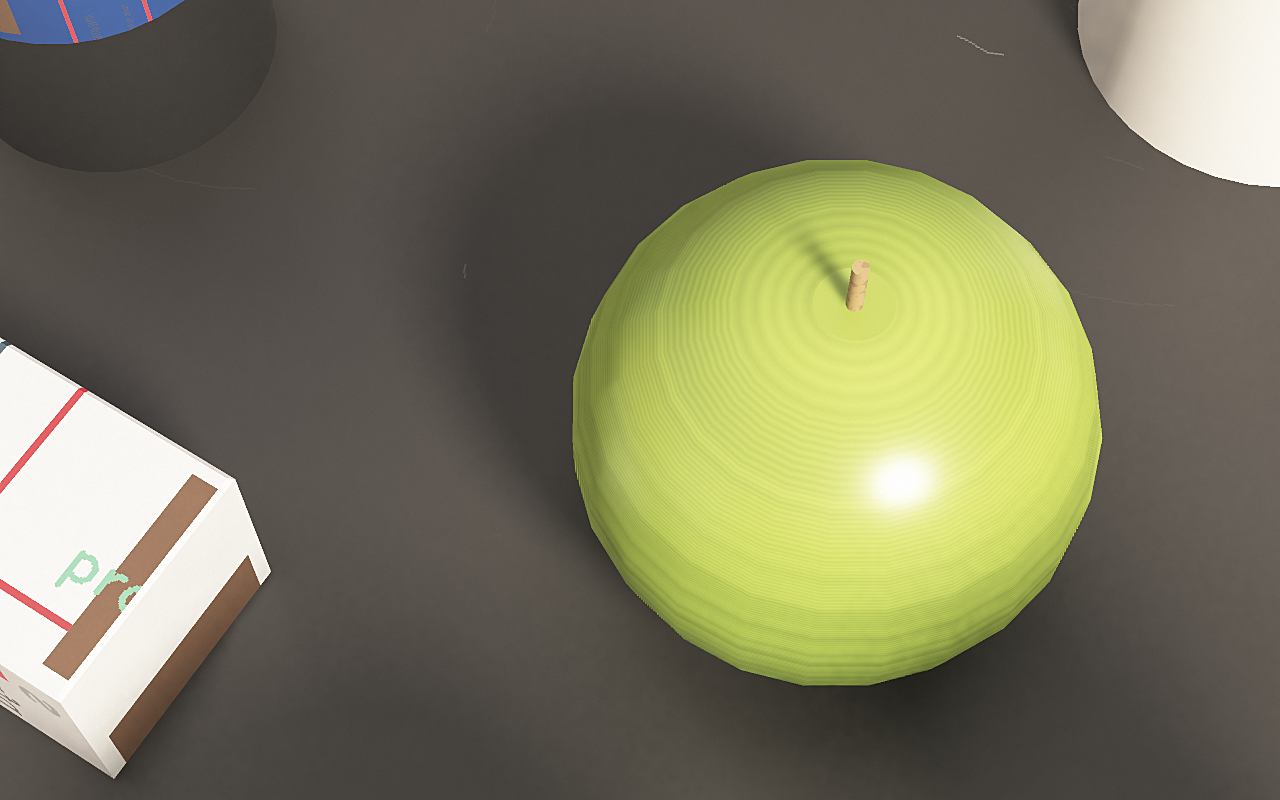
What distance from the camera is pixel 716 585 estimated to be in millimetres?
317

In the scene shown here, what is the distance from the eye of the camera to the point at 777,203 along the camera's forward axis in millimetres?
324

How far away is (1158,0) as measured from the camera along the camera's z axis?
0.383m

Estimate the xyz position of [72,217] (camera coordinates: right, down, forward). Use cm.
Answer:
(-10.3, -3.3, 40.5)

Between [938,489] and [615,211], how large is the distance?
11.8 centimetres

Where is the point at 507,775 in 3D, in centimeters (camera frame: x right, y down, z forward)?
(-2.1, 6.1, 35.8)

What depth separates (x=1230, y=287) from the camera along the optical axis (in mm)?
399

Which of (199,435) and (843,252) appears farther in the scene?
(199,435)

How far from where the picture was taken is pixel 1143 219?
405 millimetres

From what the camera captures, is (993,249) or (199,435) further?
(199,435)

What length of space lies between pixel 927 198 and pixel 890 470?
1.77 inches

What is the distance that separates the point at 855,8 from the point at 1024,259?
0.114 m

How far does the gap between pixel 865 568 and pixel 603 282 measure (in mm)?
107

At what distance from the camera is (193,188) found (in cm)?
40.8

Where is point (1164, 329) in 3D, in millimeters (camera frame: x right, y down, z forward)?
(93, -13, 395)

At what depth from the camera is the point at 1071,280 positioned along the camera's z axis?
399mm

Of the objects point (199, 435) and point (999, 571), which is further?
point (199, 435)

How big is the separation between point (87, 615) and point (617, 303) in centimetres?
9.1

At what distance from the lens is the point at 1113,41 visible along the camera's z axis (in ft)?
1.327

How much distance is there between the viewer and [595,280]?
0.399 metres

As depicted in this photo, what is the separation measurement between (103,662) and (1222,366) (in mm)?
198
